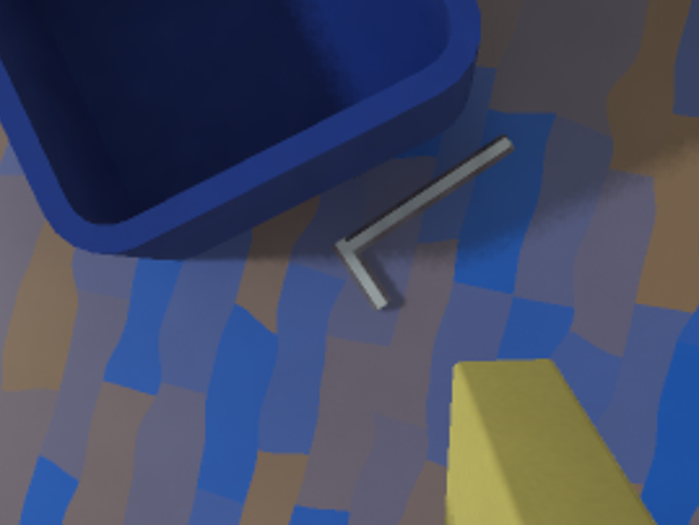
From the camera's viewpoint, the closer of the spot at pixel (x=289, y=172) and the spot at pixel (x=74, y=256) is the spot at pixel (x=289, y=172).
From the viewpoint of this photo, the hex key near (x=409, y=211) is 39 cm away.
The direct distance between the hex key near (x=409, y=211) and the spot at pixel (x=97, y=313) works out to 11 cm.
The direct distance between the spot at pixel (x=74, y=256) and the spot at pixel (x=365, y=9) works out to 13 cm.
Taking depth into account, the spot at pixel (x=50, y=305) and the spot at pixel (x=211, y=22) are 11 cm apart.
